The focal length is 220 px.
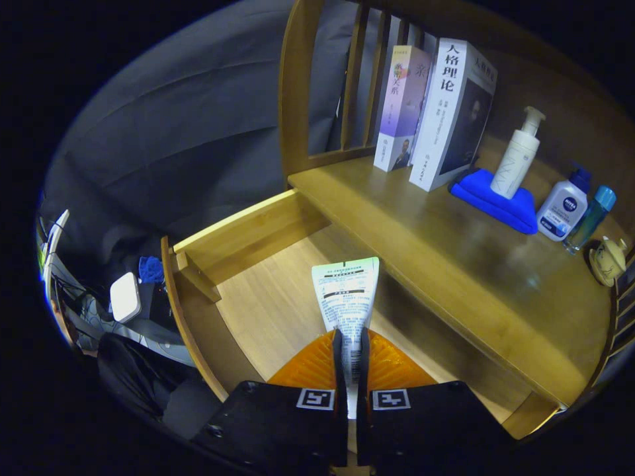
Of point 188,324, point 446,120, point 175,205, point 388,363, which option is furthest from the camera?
point 175,205

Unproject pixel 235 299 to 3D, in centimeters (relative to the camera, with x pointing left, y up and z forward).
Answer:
(11.2, -9.0, 26.4)

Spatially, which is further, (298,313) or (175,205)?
(175,205)

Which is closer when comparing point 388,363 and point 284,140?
point 388,363

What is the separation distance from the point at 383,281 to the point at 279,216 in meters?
0.171

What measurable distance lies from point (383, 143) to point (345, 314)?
25.4 centimetres

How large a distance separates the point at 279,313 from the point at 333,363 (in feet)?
0.549

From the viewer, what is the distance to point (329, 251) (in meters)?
0.318

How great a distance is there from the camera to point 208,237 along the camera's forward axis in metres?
0.238

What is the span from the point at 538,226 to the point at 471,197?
12.9cm

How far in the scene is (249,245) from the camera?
0.282 m

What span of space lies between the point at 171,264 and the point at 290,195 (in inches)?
7.01

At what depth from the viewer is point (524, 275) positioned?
144 mm

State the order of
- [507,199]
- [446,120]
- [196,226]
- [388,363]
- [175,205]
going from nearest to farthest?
[388,363] < [446,120] < [507,199] < [175,205] < [196,226]

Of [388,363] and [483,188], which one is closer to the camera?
[388,363]

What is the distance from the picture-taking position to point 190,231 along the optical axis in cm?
80.0

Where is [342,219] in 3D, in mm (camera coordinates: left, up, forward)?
(-25, 21, 217)

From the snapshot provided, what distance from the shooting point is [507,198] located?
0.218m

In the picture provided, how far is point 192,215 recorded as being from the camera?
76.1 centimetres

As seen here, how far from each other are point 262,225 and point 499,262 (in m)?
0.283

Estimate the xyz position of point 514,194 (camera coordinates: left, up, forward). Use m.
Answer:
(-0.291, 0.082, 0.219)

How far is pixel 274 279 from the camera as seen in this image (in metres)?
0.285

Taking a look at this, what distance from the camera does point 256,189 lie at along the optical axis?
0.833 m
